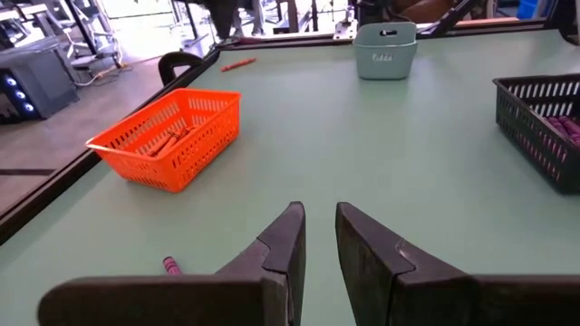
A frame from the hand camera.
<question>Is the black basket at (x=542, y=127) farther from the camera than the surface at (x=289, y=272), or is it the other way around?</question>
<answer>the black basket at (x=542, y=127)</answer>
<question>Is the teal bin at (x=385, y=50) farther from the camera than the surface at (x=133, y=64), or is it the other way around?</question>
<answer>the surface at (x=133, y=64)</answer>
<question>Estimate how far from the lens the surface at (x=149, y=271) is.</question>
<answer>25.7 cm</answer>
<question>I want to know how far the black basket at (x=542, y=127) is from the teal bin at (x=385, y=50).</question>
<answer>28.8 cm</answer>
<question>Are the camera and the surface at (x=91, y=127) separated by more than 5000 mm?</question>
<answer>no</answer>
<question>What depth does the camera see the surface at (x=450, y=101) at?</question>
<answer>44.4 cm</answer>
